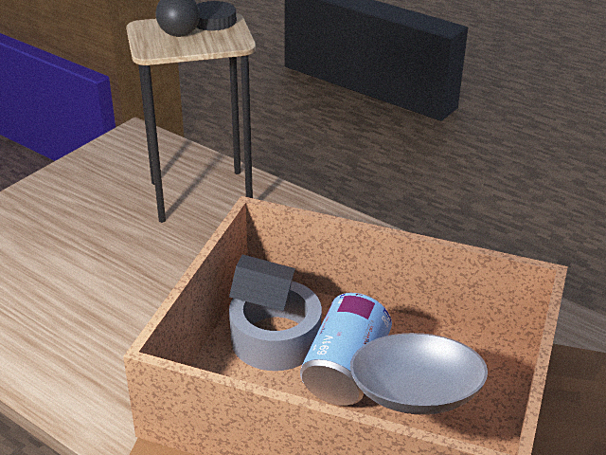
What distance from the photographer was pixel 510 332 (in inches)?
42.64

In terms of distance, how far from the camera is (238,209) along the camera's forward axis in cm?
109.8

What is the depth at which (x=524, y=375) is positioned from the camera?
3.412 feet

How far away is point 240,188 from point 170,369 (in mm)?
512

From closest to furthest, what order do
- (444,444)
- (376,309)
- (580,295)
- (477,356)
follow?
(444,444), (477,356), (376,309), (580,295)

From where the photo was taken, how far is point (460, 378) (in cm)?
95.2

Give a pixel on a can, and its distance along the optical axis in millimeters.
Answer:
[340, 346], 967 millimeters

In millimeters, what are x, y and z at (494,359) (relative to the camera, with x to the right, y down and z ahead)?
(226, 156, 1060)

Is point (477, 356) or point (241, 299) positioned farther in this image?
point (241, 299)

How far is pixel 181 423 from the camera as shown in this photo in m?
0.925

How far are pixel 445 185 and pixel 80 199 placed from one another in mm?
1418

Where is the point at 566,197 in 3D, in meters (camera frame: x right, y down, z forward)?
(0.732, -0.083, 2.495)

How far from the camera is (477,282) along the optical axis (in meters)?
1.057

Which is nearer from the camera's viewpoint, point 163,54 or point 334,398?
point 334,398

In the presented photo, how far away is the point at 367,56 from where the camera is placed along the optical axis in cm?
287.4

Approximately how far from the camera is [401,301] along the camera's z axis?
111.6cm

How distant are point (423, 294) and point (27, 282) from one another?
1.681ft

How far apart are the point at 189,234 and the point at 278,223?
0.645 feet
